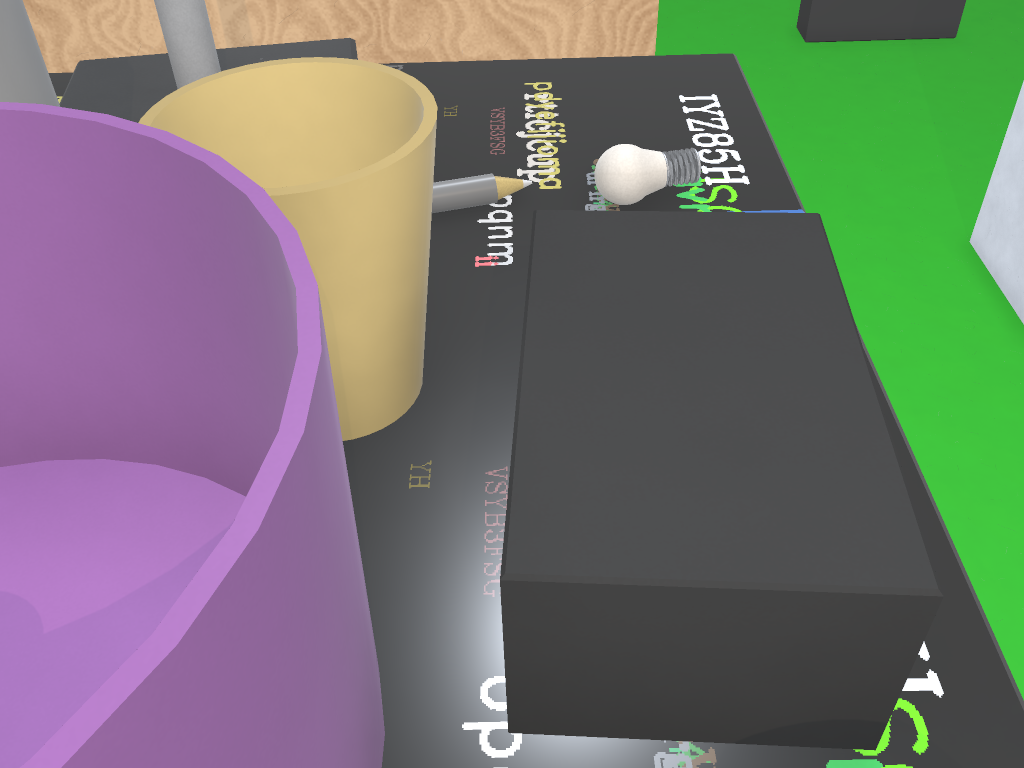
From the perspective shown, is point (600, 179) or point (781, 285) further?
point (600, 179)

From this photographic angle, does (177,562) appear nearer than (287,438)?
No

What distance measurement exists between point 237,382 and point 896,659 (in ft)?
0.439

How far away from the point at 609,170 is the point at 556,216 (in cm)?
9.1

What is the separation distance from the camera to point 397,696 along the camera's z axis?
0.633 ft

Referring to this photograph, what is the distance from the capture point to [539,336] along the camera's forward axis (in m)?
0.199

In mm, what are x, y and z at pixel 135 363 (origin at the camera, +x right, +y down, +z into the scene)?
(-83, -5, 215)

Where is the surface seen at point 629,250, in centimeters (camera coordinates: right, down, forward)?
(2.7, -3.0, 22.2)

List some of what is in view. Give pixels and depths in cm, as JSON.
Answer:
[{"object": "bulb", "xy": [643, 172], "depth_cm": 31.6}]

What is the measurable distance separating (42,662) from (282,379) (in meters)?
0.079

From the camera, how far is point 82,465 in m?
0.238

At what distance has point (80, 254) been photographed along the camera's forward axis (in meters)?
0.199

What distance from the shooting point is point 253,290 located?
17.1 cm

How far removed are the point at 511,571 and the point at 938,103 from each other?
101.64 inches

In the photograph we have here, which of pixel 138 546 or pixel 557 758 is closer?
pixel 557 758

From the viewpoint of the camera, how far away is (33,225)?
0.196 m

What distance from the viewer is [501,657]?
0.653ft

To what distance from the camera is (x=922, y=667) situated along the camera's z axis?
0.195 meters
